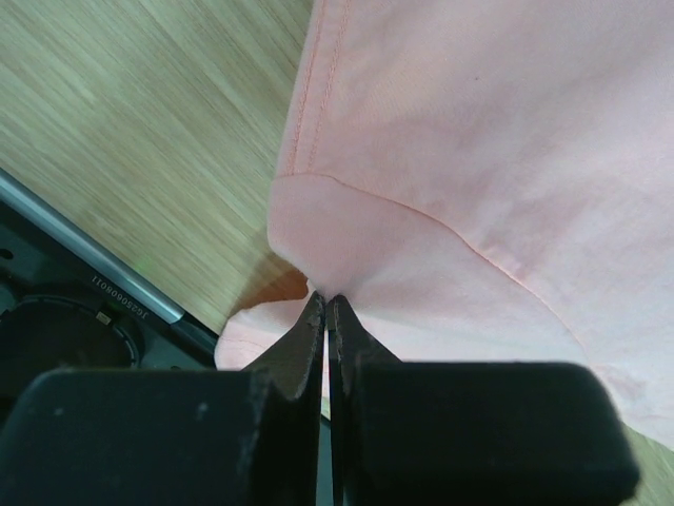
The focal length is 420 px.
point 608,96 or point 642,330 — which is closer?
point 608,96

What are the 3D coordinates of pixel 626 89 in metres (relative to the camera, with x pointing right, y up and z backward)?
(0.103, 0.060, -0.147)

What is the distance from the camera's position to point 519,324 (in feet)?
0.671

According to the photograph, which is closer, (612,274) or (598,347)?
(612,274)

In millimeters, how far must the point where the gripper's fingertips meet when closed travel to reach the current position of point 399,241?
55

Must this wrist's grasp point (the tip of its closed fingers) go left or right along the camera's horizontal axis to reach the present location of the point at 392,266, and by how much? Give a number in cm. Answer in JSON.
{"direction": "right", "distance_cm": 2.8}

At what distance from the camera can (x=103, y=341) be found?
20.0 cm

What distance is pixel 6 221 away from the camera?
188 mm

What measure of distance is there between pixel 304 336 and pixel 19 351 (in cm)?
14.8

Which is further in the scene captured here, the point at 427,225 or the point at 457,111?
the point at 427,225

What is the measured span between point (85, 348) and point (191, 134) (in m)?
0.112

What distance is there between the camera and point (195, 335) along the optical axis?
229 millimetres

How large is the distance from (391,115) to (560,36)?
0.202 ft

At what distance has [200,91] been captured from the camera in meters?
0.155

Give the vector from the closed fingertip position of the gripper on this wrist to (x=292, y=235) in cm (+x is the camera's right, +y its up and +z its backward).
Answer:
(-1.7, 2.7, -3.9)

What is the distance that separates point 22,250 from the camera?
0.637ft

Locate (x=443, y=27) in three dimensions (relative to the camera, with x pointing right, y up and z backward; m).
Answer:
(0.036, 0.077, -0.138)

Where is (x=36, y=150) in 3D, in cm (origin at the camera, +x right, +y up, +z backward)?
(-12.6, 4.4, -17.0)

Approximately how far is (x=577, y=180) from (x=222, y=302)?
0.572 ft

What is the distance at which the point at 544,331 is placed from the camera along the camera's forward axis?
208mm

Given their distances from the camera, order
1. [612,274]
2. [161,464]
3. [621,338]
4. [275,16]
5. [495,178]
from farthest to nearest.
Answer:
[621,338], [612,274], [495,178], [275,16], [161,464]

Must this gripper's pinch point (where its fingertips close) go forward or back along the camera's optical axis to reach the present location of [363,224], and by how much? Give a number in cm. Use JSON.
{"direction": "forward", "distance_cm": 3.6}

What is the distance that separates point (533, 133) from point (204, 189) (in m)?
0.136

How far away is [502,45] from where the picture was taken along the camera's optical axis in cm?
14.0

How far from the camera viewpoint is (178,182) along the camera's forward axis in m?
0.177

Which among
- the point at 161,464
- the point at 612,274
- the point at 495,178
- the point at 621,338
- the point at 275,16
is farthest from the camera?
the point at 621,338

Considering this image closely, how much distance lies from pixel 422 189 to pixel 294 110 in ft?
0.203
